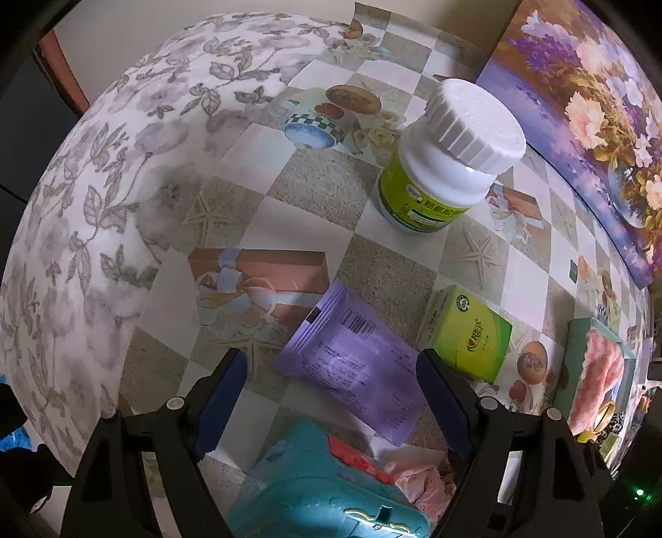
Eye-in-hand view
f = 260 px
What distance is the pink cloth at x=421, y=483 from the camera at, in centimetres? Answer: 13.0 centimeters
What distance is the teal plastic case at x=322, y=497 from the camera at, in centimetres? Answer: 6.3 centimeters
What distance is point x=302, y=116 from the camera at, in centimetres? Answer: 18.3 centimeters
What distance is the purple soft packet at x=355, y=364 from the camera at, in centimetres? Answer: 13.9 centimeters
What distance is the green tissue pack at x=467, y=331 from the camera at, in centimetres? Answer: 14.2 centimeters
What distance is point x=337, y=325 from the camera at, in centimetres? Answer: 14.0 centimeters
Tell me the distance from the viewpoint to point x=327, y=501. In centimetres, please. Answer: 6.2 centimeters
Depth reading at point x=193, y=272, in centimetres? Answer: 15.3 centimeters
